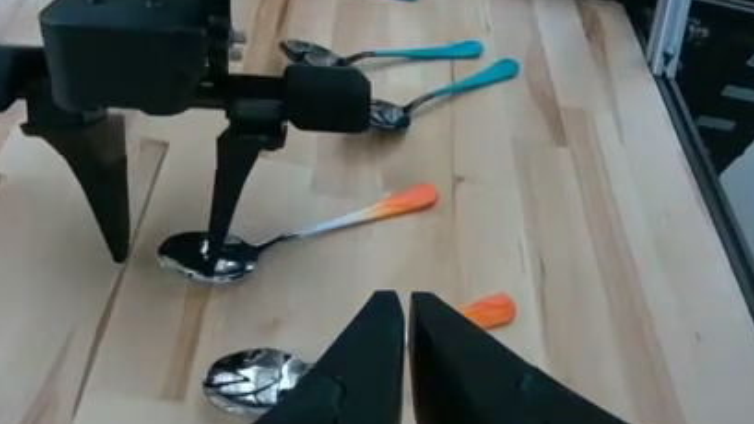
How big is the sideways gap from the hand to the bowl seen at (188, 255), and which way, in inches? No need to be exact.
Left 4 in.
Would the orange-handled spoon seen at (402, 201) remain out ahead of the end effector after it moves 20 in forward? Answer yes or no.
No.
If the hand keeps moving straight where it points, how far until the fingertips are level with the bowl seen at (188, 255), in inches? No need to be exact.
7 in.
